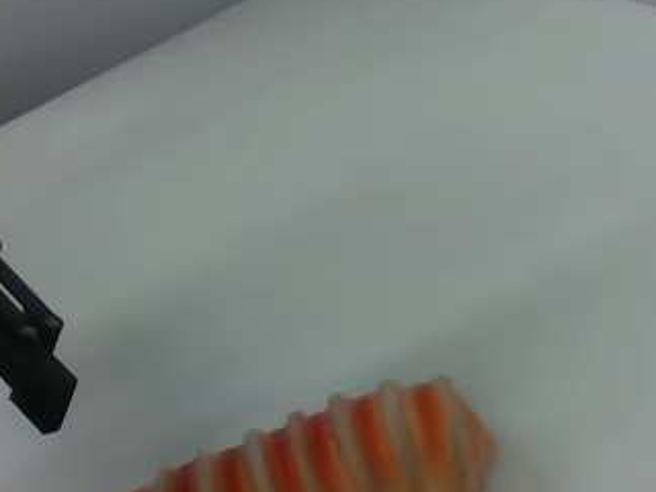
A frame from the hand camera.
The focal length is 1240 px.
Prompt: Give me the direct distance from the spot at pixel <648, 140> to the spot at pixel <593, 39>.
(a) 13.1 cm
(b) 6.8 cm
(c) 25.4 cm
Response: (a) 13.1 cm

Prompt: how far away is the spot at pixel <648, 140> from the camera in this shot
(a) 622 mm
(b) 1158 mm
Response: (a) 622 mm

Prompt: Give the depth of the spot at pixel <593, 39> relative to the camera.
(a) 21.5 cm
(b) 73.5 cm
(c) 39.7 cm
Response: (b) 73.5 cm

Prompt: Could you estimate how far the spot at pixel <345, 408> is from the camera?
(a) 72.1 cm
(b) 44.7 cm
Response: (b) 44.7 cm

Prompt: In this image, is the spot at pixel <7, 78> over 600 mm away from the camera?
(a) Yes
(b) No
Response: (a) Yes

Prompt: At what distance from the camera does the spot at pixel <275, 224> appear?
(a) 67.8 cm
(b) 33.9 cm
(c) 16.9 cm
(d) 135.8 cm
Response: (a) 67.8 cm

